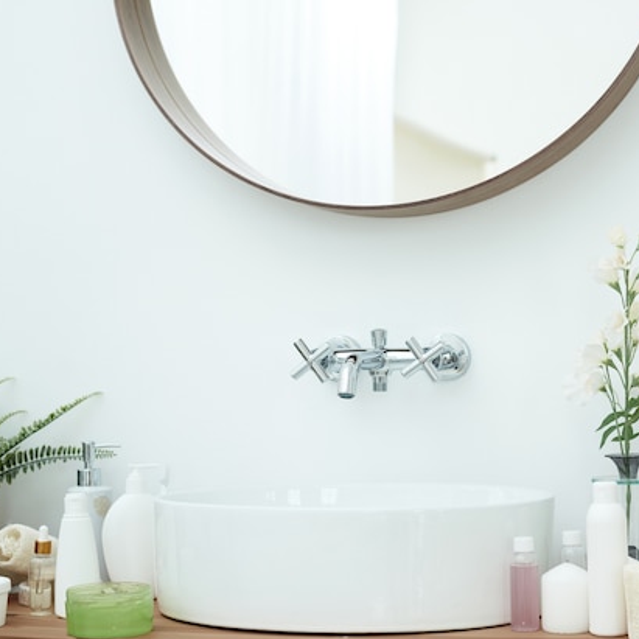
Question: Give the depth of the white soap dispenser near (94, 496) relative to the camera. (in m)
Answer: Depth: 2.40 m.

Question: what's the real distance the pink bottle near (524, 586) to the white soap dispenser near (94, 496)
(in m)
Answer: My estimate is 0.66 m.

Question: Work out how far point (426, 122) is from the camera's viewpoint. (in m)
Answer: Depth: 2.41 m.

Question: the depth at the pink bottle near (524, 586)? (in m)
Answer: About 2.02 m from the camera.

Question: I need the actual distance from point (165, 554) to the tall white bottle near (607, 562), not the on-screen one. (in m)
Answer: 0.50 m

